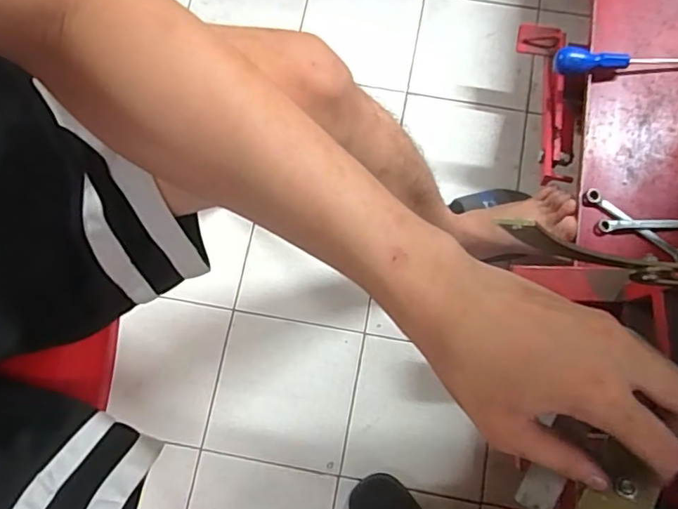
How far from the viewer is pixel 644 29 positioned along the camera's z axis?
2.198 ft

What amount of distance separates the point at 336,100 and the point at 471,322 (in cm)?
17.4

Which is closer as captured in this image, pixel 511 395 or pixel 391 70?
pixel 511 395

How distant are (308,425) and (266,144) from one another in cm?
59.9

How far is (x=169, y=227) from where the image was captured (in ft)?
1.259

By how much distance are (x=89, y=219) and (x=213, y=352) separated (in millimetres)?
517

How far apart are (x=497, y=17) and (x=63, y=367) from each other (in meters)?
0.826

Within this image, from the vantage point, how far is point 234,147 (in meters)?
0.269

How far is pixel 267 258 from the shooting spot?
2.756ft

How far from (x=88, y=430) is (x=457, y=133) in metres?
0.663

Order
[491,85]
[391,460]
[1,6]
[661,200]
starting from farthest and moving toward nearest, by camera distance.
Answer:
[491,85]
[391,460]
[661,200]
[1,6]

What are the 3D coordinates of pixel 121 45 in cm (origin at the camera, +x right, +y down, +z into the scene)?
(-10.3, -10.0, 26.2)

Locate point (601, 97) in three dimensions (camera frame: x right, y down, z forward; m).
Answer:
(0.336, -0.201, 0.665)

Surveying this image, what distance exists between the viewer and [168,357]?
32.53 inches

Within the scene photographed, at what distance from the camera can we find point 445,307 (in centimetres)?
25.7

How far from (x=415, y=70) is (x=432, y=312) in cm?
71.9

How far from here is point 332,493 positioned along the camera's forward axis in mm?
767

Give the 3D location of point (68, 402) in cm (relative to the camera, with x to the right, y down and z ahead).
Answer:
(-20.2, 11.1, 42.6)

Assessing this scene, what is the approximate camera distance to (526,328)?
247 millimetres

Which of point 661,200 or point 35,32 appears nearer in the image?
point 35,32

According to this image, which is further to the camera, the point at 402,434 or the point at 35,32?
the point at 402,434

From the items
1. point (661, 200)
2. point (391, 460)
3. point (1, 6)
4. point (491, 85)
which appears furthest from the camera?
point (491, 85)

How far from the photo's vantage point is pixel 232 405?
807mm
